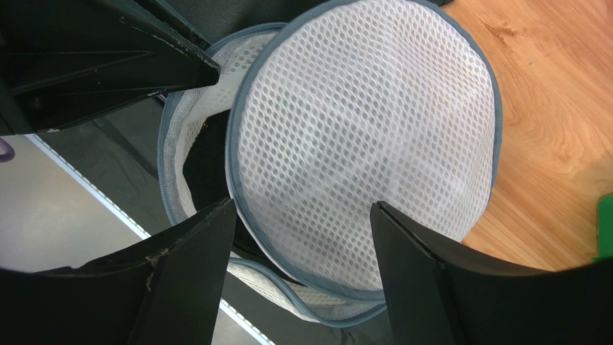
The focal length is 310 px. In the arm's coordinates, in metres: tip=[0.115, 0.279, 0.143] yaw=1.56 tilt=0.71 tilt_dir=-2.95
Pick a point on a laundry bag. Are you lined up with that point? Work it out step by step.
Laundry bag: at (346, 120)
Where the gripper would land if it went straight down: (304, 202)
Offset right in the picture ≈ 0.021 m
Offset up in the picture ≈ 0.041 m
Picture right, in the arm's axes = (cos(yaw), sin(yaw)) = (cos(1.56), sin(1.56)) = (0.011, 1.000)
Picture up, in the arm's axes = (-sin(yaw), cos(yaw)) = (-1.000, 0.011)
Move = offset right · picture right + offset up · picture up = 0.021 · (0.011, 1.000) + 0.041 · (-1.000, 0.011) = (-0.041, 0.021) m
Target = tip + move = (0.115, 0.279) + (-0.041, 0.021) = (0.074, 0.300) m
Length of the move = √((-0.041)² + 0.021²) = 0.046 m
Lined up (within 0.02 m)? 0.046 ≥ 0.02, so no
